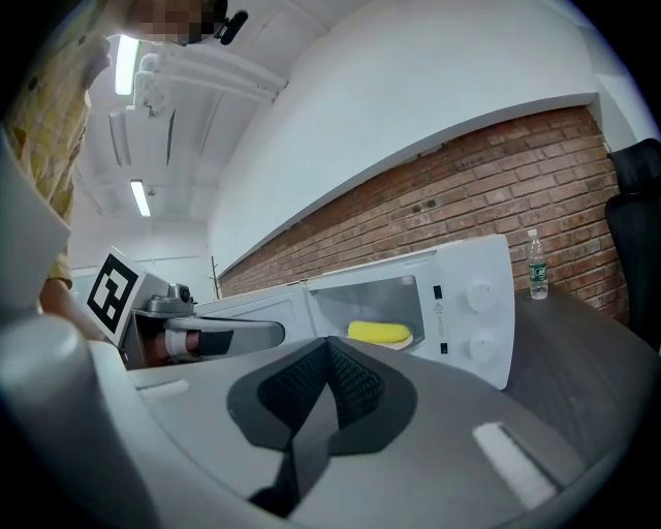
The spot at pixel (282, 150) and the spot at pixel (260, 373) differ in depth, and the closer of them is the spot at pixel (260, 373).
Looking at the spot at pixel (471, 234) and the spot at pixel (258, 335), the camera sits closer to the spot at pixel (258, 335).
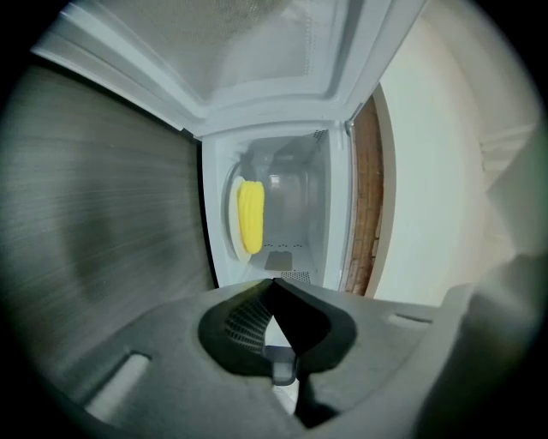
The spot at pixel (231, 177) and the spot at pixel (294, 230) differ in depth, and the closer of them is the spot at pixel (231, 177).
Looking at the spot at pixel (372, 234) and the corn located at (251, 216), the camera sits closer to the corn located at (251, 216).
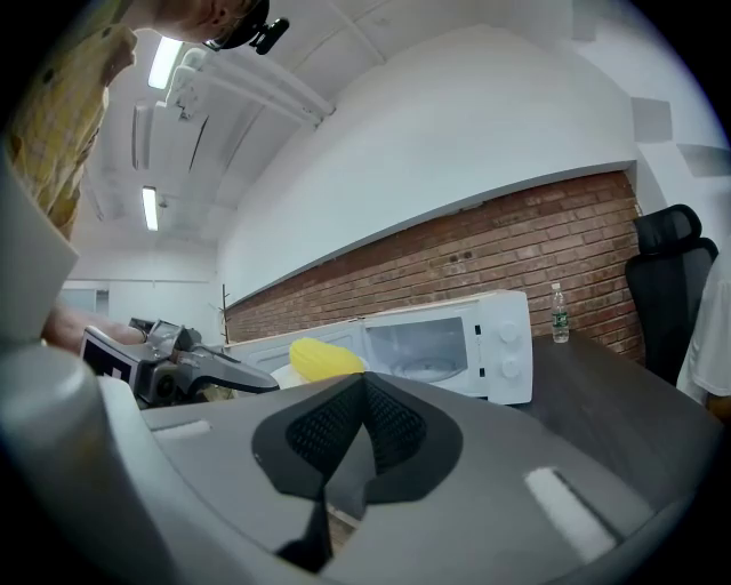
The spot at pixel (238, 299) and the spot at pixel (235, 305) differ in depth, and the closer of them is the spot at pixel (238, 299).
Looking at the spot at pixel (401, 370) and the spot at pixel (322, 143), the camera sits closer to the spot at pixel (401, 370).
